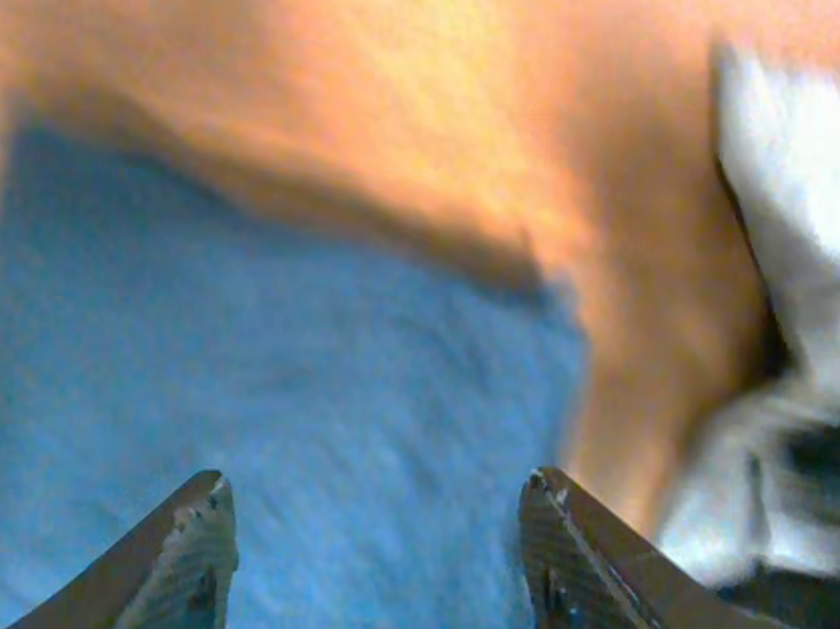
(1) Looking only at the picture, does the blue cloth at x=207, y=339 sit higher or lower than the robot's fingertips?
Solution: higher
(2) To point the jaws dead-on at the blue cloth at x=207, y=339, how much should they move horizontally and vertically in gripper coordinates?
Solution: left: 2.7 inches / down: 2.7 inches
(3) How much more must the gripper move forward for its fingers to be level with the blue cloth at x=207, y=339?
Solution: about 6.1 inches
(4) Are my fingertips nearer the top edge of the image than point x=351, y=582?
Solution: yes
